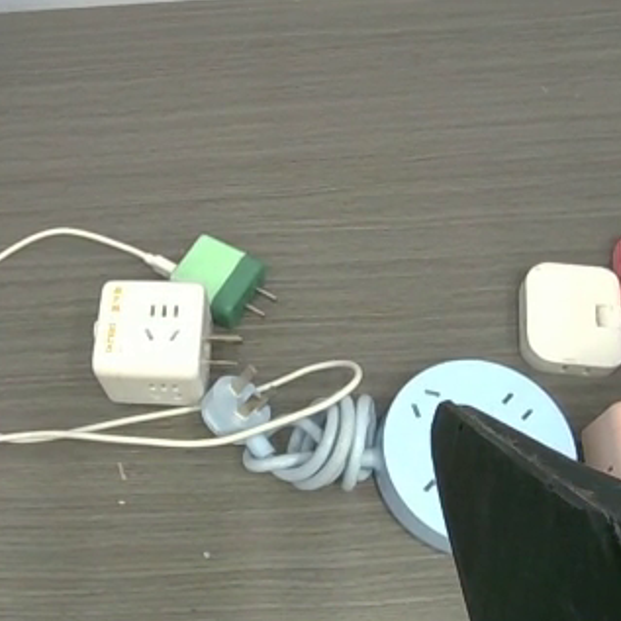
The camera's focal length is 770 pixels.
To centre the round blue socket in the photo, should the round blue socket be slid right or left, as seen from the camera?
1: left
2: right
1: left
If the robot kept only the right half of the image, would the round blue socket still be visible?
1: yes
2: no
1: yes
